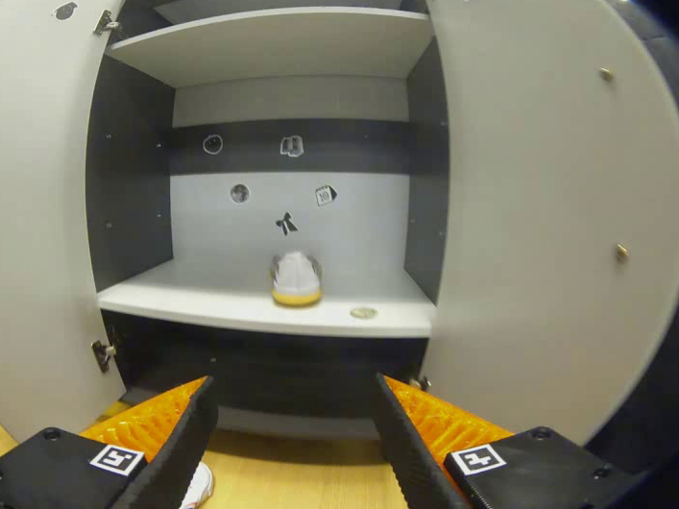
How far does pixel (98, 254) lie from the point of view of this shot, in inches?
I'd estimate 13.8 in.
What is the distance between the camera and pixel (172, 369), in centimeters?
That's 45.8 cm.
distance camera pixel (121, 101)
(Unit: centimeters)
Estimated at 34.6 cm.
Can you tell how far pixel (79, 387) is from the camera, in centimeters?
I'd estimate 27.4 cm.
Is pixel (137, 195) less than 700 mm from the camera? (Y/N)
Y
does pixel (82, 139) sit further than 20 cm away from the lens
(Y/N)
Y
